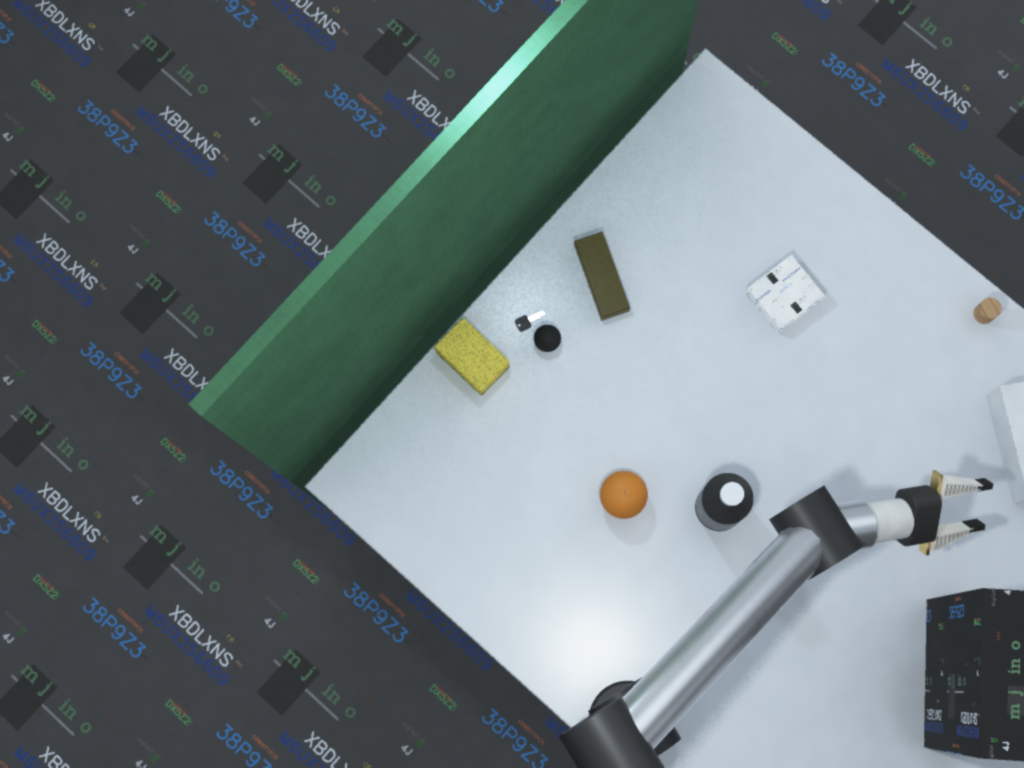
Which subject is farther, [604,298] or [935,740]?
[604,298]

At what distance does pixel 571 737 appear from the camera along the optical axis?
5.864 ft

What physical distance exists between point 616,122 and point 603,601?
0.722 meters

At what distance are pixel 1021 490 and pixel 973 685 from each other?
1.180 ft

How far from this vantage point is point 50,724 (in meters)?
3.102

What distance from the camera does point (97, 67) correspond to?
10.941 feet

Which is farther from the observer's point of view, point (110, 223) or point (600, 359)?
point (110, 223)

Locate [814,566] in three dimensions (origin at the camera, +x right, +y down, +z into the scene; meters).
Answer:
(0.372, 0.225, 1.997)

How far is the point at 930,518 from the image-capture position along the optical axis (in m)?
2.086

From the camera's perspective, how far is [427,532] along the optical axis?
228.5 cm

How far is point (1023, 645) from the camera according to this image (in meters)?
1.944

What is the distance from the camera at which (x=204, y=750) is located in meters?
3.086

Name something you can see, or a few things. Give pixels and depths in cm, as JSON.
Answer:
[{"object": "cylinder", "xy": [987, 310], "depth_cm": 228.2}, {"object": "block", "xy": [601, 276], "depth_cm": 231.9}]

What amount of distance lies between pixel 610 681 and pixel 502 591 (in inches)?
7.64

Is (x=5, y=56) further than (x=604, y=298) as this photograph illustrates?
Yes

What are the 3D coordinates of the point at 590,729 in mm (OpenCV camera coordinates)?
(86, 378, 1776)

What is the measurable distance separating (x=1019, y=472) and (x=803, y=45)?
136.2 cm

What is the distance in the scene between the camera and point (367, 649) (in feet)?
10.208
